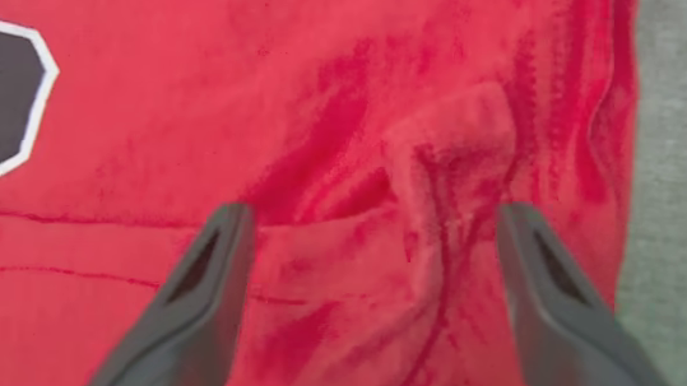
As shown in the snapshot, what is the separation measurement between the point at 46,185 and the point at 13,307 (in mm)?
30

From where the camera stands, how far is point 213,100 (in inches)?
5.65

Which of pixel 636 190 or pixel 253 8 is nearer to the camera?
pixel 636 190

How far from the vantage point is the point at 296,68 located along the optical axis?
139mm

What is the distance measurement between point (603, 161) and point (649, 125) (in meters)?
0.014

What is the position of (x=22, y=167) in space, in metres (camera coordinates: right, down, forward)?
(-0.077, -0.006, 0.152)

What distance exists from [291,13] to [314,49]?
0.013m

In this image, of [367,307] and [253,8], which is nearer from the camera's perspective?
[367,307]

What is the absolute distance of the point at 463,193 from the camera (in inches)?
4.79

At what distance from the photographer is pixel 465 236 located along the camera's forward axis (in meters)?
0.122

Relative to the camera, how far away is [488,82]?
129 millimetres

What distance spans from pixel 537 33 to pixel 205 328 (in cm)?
9.1

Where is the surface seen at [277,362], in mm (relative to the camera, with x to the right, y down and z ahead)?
(-12, 32, 119)

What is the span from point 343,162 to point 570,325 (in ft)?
0.218

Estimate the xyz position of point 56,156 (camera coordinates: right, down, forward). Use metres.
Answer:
(-0.068, -0.009, 0.151)

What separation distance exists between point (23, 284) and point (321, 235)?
2.62 inches

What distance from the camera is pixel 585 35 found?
0.129 metres

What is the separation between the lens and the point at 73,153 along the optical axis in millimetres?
150

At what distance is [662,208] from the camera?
0.402 ft

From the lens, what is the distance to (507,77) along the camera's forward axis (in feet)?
0.422
